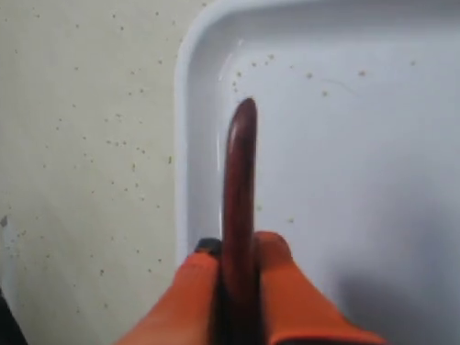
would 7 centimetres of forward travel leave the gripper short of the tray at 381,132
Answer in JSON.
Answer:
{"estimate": false}
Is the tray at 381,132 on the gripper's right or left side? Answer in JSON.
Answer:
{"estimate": "right"}
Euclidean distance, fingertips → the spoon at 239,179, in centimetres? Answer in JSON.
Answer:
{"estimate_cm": 4.4}
